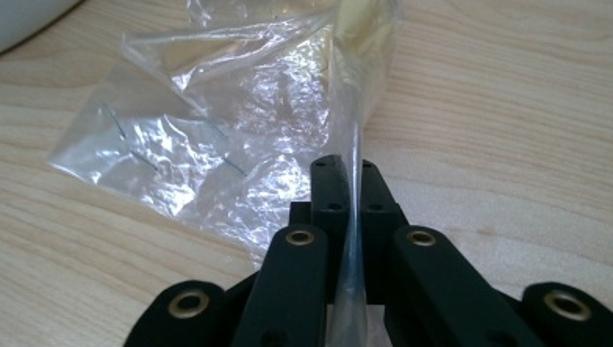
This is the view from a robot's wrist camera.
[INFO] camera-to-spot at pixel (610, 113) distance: 0.132 metres
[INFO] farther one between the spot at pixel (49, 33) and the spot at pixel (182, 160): the spot at pixel (49, 33)
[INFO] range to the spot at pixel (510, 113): 0.134 metres
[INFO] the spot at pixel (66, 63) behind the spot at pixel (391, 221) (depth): 0.077 metres
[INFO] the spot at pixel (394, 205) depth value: 0.081 metres
